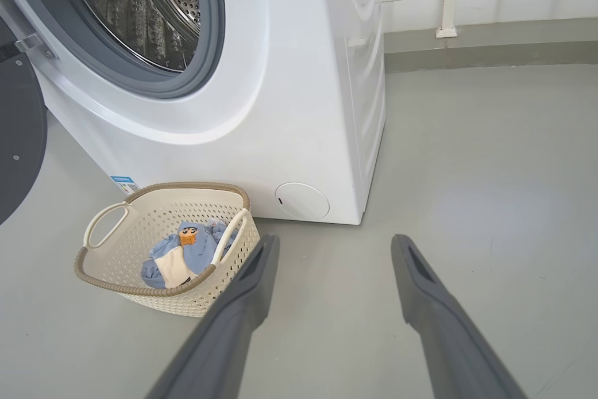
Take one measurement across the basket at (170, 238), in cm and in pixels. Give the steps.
Physical span ≈ 22.6 cm
Opposite edges: (144, 305), (193, 182)
Apparent span = √((193 − 144)² + (305 − 182)²) = 132 px
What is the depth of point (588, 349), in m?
0.35
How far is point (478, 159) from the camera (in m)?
0.64
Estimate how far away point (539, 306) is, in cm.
39.8
